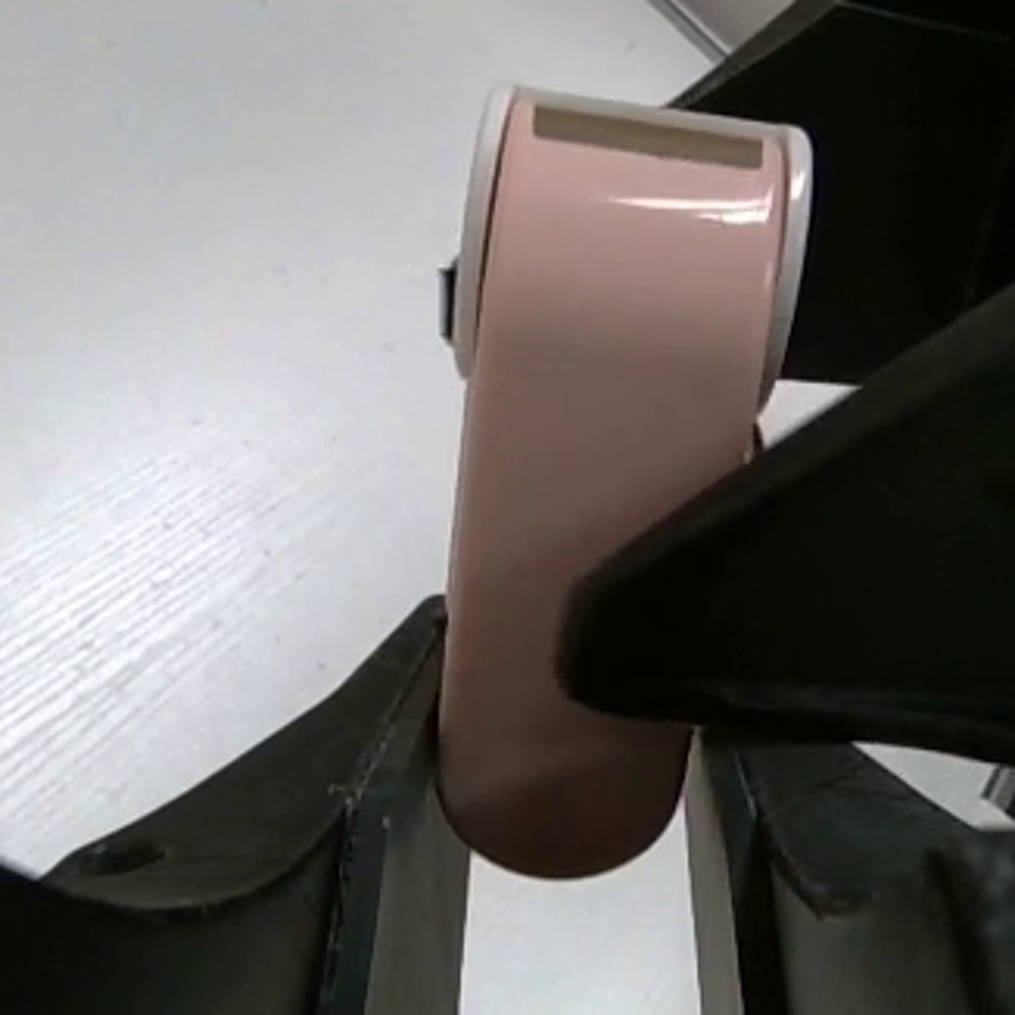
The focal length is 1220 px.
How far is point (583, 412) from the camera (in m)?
0.095
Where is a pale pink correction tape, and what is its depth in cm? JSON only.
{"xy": [636, 235], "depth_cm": 9.2}
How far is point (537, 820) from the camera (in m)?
0.112
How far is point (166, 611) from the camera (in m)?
0.446
